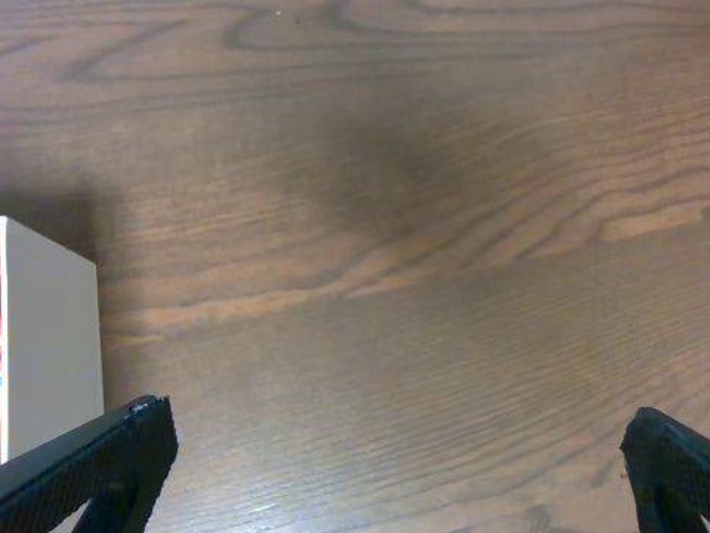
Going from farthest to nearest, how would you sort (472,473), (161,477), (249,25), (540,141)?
(249,25)
(540,141)
(472,473)
(161,477)

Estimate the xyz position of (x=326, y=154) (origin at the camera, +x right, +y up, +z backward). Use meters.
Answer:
(-0.023, 0.096, -0.415)

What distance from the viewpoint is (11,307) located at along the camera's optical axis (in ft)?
0.92

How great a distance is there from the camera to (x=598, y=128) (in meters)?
0.42

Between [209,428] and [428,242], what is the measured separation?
0.714 feet

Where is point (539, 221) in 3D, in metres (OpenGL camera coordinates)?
(0.158, 0.039, -0.398)

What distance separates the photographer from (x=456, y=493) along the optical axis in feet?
1.12

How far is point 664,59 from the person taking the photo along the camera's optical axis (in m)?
0.44

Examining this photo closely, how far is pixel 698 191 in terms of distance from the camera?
1.328 ft

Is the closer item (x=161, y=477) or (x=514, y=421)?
(x=161, y=477)

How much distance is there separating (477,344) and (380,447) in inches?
4.19

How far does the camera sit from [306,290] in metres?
0.38

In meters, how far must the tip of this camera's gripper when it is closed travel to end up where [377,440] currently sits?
0.27

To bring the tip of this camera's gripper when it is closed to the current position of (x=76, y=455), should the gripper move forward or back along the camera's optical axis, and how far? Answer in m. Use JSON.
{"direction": "back", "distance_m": 0.019}

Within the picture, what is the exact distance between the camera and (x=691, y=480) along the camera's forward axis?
0.233 feet

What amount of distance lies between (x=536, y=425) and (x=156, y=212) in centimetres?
34.3

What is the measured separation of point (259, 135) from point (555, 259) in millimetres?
273

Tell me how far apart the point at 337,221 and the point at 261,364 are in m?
0.13

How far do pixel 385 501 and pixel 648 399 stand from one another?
0.22m

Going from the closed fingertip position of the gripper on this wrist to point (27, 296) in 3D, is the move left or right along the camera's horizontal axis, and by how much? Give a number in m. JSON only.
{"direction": "left", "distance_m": 0.199}

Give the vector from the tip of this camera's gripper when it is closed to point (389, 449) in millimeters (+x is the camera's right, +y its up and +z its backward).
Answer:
(18, -99, -255)

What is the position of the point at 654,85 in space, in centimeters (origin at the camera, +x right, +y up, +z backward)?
(28.9, 17.5, -43.6)

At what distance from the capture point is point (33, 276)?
307 millimetres

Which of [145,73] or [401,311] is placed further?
[145,73]

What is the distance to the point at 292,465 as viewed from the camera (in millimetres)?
347

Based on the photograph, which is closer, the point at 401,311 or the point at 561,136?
the point at 401,311

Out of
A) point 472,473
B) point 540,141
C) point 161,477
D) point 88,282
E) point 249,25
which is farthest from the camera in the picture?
point 249,25
